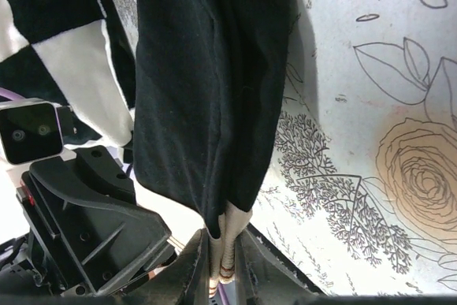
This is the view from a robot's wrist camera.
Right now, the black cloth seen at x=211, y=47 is 8 cm from the gripper tips.
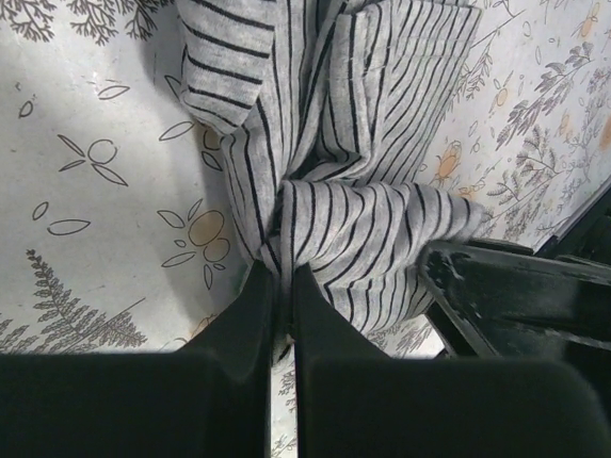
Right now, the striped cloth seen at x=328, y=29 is 7 cm from the gripper tips.
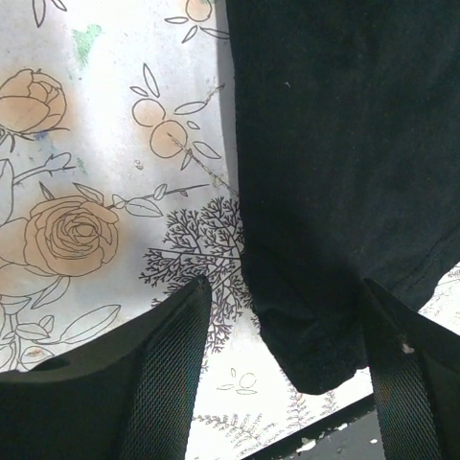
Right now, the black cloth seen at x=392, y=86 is 9 cm from the gripper tips.
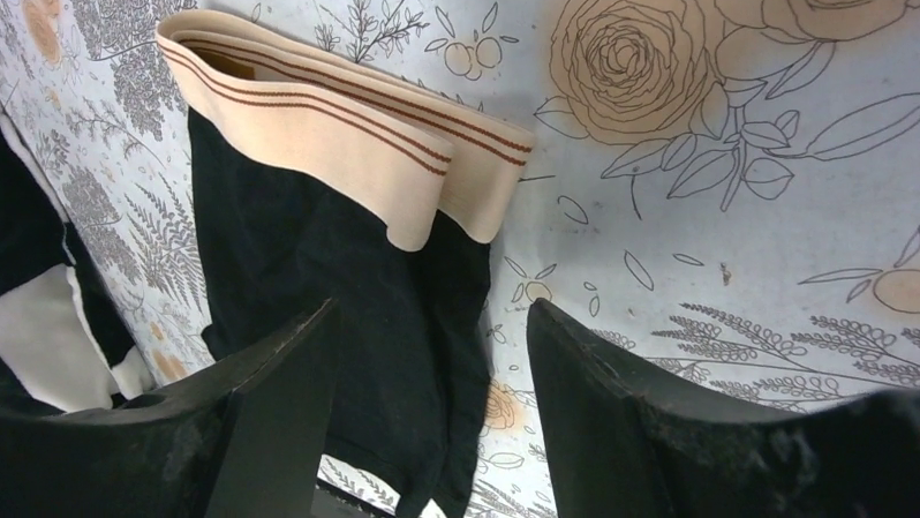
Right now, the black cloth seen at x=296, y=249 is 9 cm from the gripper tips.
